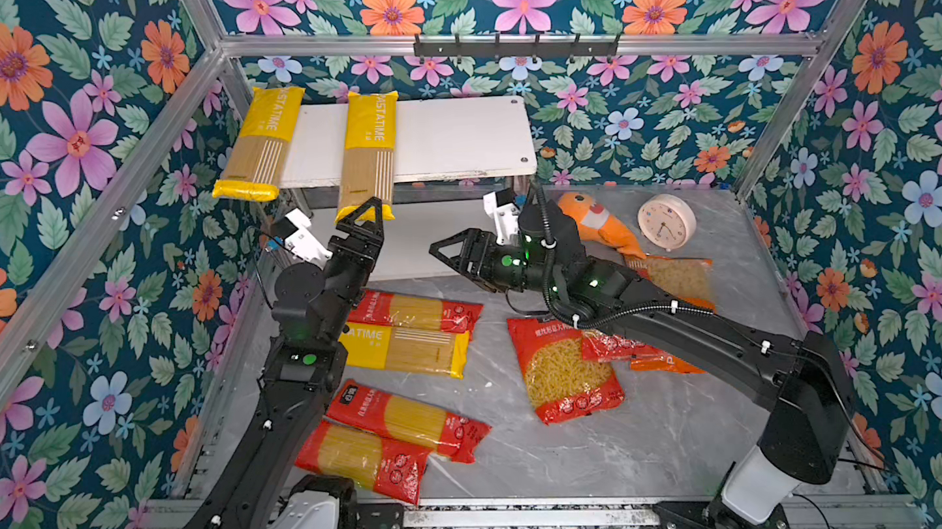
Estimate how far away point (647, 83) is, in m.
1.039
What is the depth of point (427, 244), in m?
0.702
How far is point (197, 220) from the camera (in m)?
0.934
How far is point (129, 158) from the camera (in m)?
0.739
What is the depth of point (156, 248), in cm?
82.1
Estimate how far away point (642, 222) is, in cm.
111.7
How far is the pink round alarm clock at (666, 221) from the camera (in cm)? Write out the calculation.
Actual size ≈ 13.4 cm
Edges: (644, 199), (688, 243)
Size in pixels = sqrt((688 - 644)^2 + (243 - 199)^2) = 62 px
Focal length ≈ 480 px
Distance = focal length * actual size / size in pixels = 480 * 13.4 / 62 = 103.7 cm
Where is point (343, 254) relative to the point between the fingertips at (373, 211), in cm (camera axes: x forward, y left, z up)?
-7.8, 2.2, -6.3
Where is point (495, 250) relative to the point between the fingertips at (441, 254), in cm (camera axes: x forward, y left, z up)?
-6.4, -8.1, 0.8
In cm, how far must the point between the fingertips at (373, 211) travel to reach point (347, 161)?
10.4
